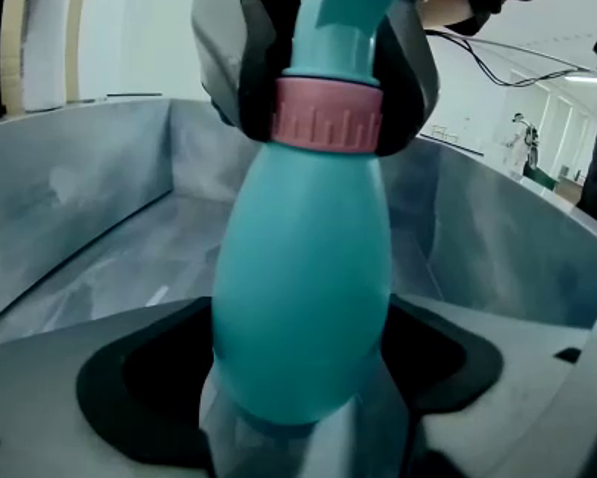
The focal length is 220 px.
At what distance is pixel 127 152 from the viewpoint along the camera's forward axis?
19.1cm

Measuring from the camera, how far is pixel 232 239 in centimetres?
6.8

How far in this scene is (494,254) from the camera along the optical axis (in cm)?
13.4

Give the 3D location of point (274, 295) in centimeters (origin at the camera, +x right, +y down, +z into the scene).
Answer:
(-0.6, 1.6, 6.2)

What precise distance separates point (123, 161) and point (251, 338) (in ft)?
0.770

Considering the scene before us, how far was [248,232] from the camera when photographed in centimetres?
6.2

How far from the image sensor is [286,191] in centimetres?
5.5

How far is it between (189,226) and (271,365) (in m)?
0.207

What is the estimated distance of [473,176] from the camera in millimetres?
162

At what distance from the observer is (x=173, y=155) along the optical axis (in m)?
0.264

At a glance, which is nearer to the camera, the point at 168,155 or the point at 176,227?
the point at 176,227

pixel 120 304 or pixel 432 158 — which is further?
pixel 432 158

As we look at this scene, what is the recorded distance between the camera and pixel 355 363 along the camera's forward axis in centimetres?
7.6

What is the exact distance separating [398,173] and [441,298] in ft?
0.475

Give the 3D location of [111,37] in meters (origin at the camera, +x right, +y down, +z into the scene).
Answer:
(-0.290, -0.284, 0.184)

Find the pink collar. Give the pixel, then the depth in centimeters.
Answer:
(329,112), 4.7 centimeters

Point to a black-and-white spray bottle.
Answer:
(46, 18)

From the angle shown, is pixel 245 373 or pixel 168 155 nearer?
pixel 245 373

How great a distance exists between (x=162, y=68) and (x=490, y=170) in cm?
47.4
